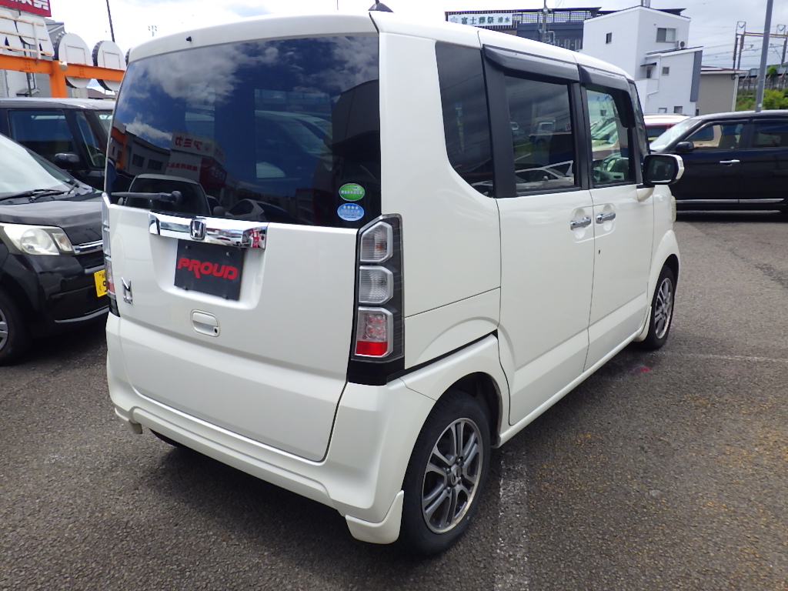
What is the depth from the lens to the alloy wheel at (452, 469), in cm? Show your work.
Opposite edges: (466, 417), (437, 533)
Real size across the view ≈ 39.9 cm
Apparent size = √((466 − 437)² + (533 − 417)²) = 120 px
Focal length ≈ 640 px
Distance = focal length × real size / apparent size = 640 × 39.9 / 120 = 212.8 cm
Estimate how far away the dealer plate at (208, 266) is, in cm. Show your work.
Opposite edges: (175, 265), (241, 275)
Real size across the view ≈ 21.7 cm
Apparent size = √((241 − 175)² + (275 − 265)²) = 67 px
Distance = focal length × real size / apparent size = 640 × 21.7 / 67 = 207.3 cm
